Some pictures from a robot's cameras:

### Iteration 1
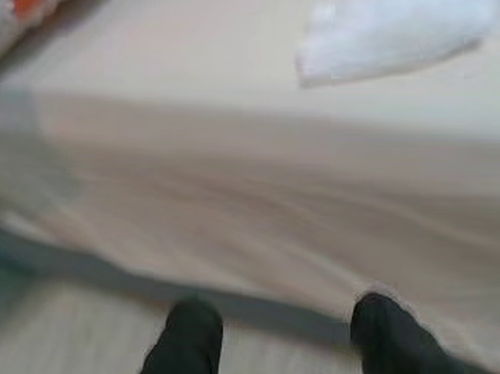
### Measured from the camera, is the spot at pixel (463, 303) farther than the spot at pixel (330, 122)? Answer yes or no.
yes

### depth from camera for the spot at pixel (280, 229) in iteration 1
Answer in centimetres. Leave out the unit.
40.0

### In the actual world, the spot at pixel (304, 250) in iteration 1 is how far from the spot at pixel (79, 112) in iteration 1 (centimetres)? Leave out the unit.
18.3


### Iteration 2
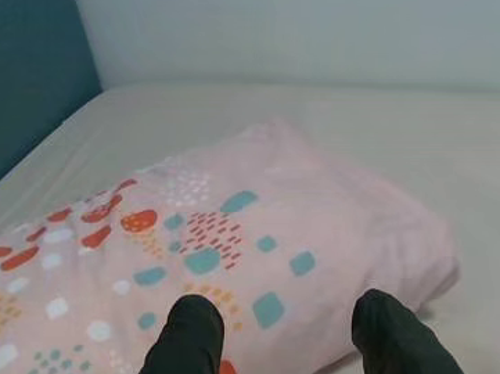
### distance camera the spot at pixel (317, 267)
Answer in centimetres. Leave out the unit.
46.6

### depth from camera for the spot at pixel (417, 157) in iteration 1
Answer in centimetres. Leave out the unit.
30.6


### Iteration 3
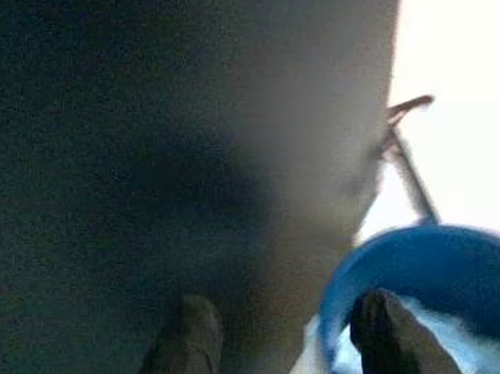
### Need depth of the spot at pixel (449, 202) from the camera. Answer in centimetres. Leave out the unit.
98.4

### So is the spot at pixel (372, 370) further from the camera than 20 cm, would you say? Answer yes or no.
no

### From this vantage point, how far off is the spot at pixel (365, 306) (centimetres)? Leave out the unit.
9.8

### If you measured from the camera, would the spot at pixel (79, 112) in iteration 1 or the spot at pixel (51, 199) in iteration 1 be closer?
spot at pixel (79, 112) in iteration 1

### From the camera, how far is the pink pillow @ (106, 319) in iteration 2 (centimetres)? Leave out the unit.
43.3

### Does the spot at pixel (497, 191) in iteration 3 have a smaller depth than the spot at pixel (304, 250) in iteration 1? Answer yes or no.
no

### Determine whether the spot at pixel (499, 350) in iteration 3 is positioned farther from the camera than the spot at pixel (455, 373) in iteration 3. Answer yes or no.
yes

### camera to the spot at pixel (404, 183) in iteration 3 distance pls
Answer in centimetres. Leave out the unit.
103.4

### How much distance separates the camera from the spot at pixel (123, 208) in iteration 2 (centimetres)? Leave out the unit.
53.2

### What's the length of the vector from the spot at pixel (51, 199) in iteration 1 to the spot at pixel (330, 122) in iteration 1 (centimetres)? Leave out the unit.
27.1

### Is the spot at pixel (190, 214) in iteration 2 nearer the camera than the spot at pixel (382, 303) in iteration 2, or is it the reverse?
spot at pixel (382, 303) in iteration 2

